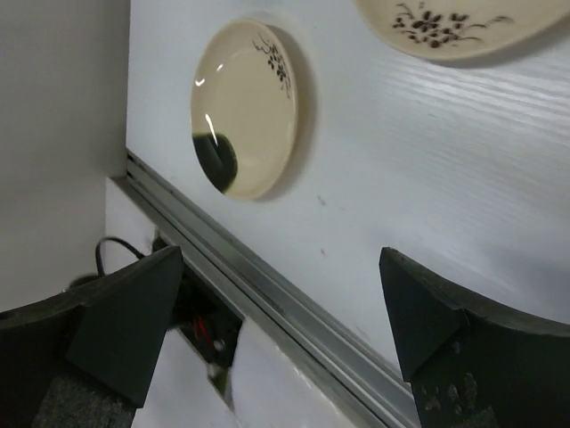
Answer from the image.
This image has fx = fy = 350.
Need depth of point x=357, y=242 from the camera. 25.2 cm
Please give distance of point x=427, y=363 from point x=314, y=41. 23.3 cm
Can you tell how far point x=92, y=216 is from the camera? 61.0 cm
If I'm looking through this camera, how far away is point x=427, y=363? 9.7 cm
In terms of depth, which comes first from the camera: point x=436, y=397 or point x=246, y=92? point x=436, y=397
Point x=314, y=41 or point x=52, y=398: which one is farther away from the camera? point x=314, y=41
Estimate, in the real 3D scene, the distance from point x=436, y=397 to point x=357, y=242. 16.4 cm
